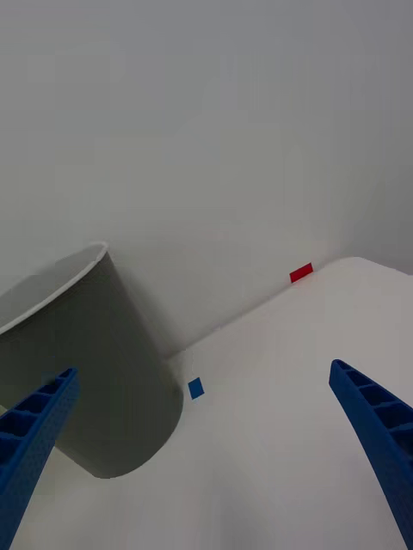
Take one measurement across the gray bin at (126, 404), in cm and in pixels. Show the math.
Actual size ≈ 27.9 cm
Edges: (29, 278), (129, 471)
Apparent size = √((129 - 29)² + (471 - 278)²) = 217 px
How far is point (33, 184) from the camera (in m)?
0.42
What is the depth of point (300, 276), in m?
0.58
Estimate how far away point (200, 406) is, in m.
0.43
